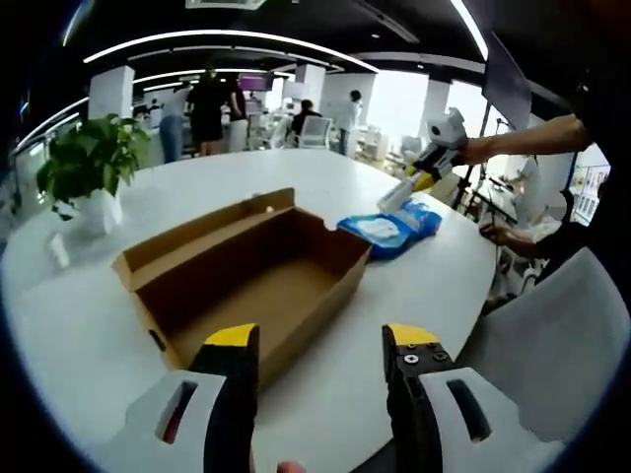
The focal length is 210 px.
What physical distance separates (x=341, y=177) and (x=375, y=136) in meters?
4.262

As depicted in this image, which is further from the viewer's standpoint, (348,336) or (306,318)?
(348,336)

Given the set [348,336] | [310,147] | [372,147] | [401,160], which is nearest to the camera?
[348,336]

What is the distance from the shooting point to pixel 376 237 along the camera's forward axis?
41.3 centimetres

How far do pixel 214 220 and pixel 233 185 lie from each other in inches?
10.73

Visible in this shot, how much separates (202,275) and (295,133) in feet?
10.187

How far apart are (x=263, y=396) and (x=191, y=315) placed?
0.483 feet

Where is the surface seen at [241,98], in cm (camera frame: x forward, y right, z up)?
(215.0, -106.9, 179.5)

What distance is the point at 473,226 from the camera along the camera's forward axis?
663 mm

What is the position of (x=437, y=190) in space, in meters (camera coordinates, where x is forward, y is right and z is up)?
(2.268, 1.419, 0.550)

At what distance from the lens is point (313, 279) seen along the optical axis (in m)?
0.338

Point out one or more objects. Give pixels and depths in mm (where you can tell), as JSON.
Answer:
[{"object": "brown cardboard shoe box", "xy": [245, 266], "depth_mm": 309}, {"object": "blue packs", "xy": [379, 229], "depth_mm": 444}, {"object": "potted plant", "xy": [89, 164]}]

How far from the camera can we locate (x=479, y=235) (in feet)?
1.997

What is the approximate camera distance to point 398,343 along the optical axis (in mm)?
89

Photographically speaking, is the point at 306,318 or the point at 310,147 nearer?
the point at 306,318

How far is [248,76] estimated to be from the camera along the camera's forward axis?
91.09 inches

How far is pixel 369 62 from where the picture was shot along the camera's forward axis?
4.332 m

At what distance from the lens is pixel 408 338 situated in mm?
91
